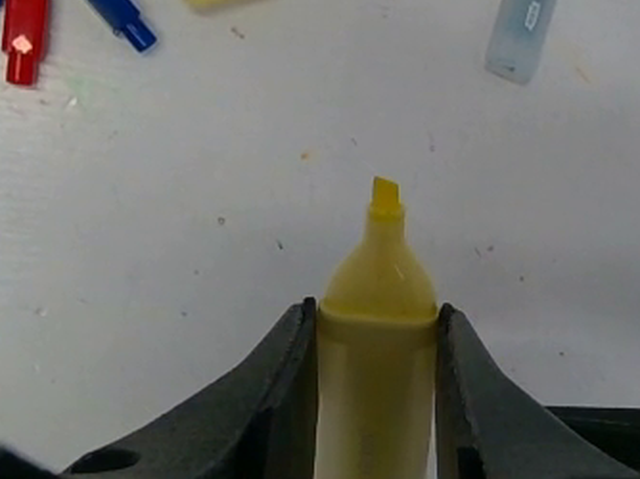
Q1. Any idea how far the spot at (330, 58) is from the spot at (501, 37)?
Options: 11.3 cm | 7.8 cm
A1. 7.8 cm

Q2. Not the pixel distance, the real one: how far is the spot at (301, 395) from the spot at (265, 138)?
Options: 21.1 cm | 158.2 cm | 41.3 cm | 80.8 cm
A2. 21.1 cm

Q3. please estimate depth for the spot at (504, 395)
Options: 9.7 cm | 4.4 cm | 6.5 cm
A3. 9.7 cm

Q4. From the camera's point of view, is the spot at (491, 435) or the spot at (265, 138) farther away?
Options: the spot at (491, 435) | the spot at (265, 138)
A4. the spot at (265, 138)

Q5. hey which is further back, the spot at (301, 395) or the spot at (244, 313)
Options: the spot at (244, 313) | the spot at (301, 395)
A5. the spot at (244, 313)

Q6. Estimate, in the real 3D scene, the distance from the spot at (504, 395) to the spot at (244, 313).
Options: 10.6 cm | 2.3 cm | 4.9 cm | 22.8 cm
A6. 22.8 cm

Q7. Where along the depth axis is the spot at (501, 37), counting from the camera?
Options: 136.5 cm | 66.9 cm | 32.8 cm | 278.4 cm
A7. 32.8 cm

